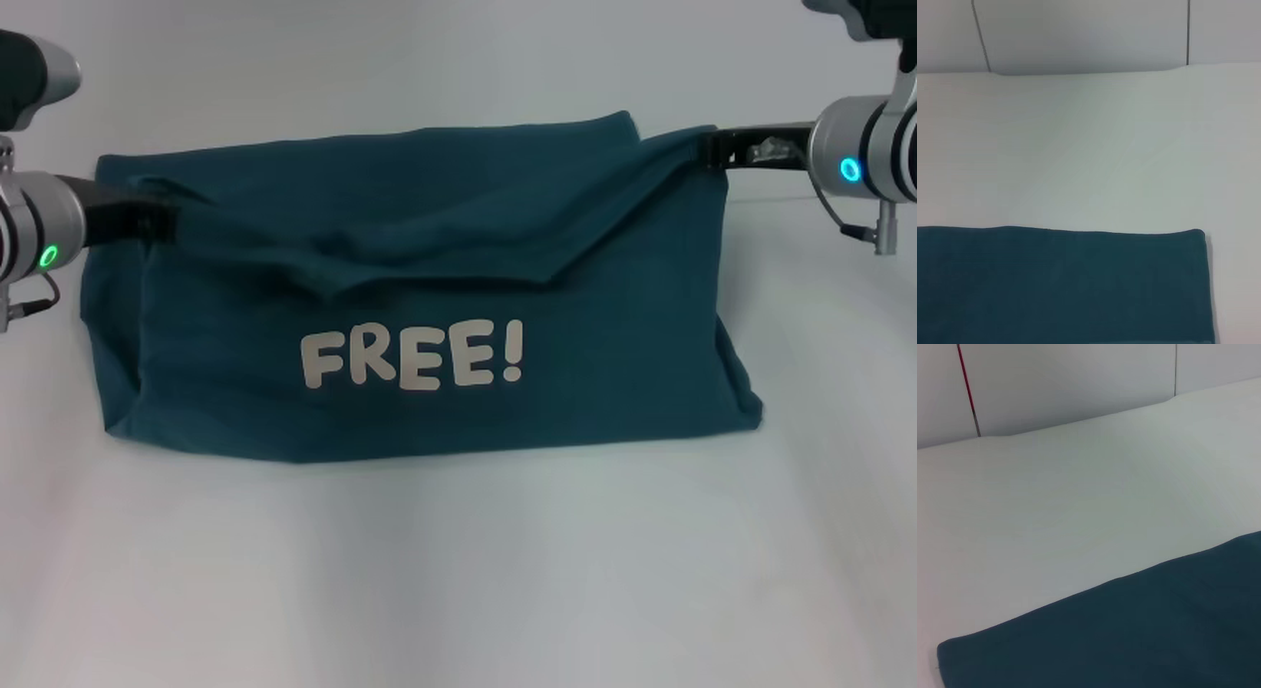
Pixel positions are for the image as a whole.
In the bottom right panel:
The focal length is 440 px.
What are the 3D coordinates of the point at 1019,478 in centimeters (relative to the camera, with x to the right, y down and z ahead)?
(-10.5, -5.7, 65.1)

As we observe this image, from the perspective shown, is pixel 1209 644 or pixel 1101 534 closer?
pixel 1209 644

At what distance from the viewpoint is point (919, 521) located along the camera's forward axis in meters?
0.572

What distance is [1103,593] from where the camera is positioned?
1.405 ft

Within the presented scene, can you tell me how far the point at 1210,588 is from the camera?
422 mm

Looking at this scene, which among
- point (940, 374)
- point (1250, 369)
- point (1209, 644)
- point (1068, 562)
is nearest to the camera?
point (1209, 644)

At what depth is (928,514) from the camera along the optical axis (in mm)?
587

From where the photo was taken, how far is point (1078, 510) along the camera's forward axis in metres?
0.561

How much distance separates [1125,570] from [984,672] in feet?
0.561

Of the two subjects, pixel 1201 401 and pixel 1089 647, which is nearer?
pixel 1089 647

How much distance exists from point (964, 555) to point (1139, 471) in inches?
10.88

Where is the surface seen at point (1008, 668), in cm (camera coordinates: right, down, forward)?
(-6.7, 12.7, 36.3)

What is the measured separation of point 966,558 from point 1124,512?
19.9 centimetres

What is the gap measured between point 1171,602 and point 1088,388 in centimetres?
52.9

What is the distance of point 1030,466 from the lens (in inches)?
26.91

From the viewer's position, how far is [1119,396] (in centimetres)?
85.0

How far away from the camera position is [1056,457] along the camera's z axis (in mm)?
702
